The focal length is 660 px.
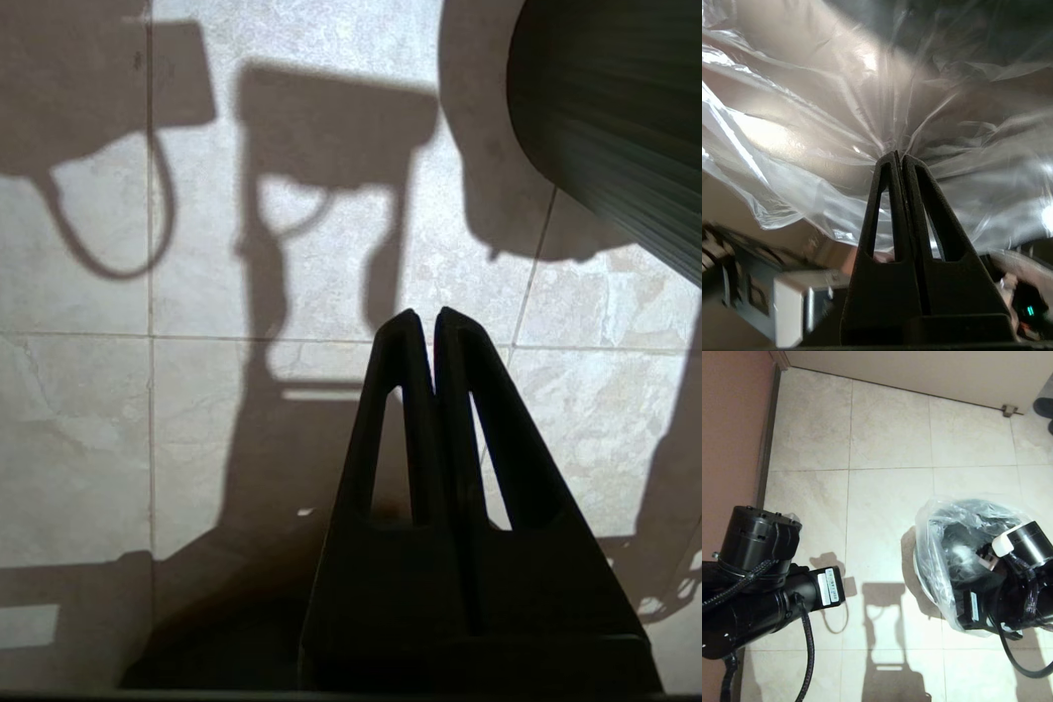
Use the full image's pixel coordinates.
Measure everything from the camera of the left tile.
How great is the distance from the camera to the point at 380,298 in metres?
0.534

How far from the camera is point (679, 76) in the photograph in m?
0.294

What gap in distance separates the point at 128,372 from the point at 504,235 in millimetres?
319

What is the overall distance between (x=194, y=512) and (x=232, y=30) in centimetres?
39.6

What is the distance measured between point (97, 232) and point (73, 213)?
20 millimetres

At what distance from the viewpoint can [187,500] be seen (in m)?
0.585

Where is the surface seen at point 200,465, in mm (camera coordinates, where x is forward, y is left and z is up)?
(571, 134, -99)

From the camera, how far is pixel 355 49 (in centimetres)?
44.8

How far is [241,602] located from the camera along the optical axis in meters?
0.652

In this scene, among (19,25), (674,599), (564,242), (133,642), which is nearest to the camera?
(19,25)

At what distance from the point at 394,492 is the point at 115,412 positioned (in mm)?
263

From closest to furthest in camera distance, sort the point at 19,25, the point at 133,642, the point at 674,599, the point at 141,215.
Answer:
the point at 19,25, the point at 141,215, the point at 133,642, the point at 674,599

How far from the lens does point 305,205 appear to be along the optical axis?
48.8cm

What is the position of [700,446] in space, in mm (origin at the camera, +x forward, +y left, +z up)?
(686, -367, -101)

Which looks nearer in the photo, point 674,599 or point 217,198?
point 217,198

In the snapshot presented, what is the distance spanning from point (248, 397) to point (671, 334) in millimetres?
396

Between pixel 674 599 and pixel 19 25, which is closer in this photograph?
pixel 19 25

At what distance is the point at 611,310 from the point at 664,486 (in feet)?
0.802

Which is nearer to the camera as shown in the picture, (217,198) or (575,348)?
(217,198)

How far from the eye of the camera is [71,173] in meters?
0.445

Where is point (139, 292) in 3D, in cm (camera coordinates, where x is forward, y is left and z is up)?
(49.1, 16.0, 4.3)

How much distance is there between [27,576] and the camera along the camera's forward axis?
1.920 ft

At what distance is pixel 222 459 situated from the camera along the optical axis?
1.878 ft
